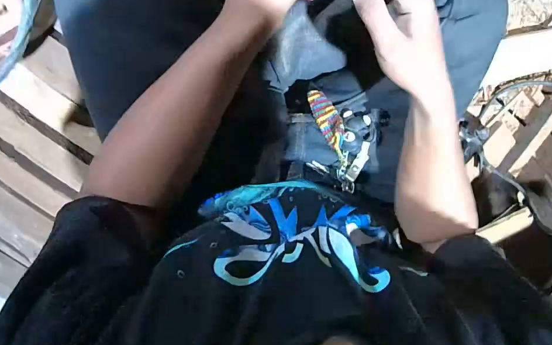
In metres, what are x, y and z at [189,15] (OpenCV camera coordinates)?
(-0.070, -0.120, 0.257)

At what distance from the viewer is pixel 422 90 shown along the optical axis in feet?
0.91

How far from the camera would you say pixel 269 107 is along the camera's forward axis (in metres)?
0.42

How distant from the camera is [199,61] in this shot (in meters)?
0.27

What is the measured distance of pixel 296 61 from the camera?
0.45m

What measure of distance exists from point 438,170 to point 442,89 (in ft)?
0.27

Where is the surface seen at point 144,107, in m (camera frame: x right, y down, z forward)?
(-0.113, -0.051, 0.289)

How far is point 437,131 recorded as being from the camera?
30.4cm

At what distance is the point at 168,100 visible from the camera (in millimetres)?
280

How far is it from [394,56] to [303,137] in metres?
0.17

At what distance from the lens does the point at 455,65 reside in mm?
395

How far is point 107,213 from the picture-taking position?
0.28 meters

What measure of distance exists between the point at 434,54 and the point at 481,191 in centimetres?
63.6

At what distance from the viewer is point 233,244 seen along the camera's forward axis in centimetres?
28.0

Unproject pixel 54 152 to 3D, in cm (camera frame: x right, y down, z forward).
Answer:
(-42.6, -1.5, 59.7)
